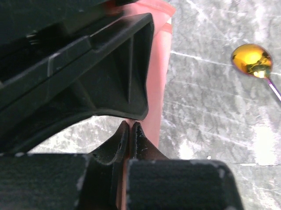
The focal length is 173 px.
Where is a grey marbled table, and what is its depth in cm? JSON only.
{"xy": [210, 114], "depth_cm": 25.5}
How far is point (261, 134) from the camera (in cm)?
23.3
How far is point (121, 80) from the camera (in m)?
0.101
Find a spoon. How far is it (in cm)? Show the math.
Location: (251, 60)
Edges: (256, 77), (271, 56)
Span in the image = √((271 - 256)² + (77 - 56)²) = 26 px
True span ≈ 3.2 cm
Depth = focal length × true span / span in the image = 173 × 3.2 / 26 = 21.3 cm
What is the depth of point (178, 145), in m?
0.271
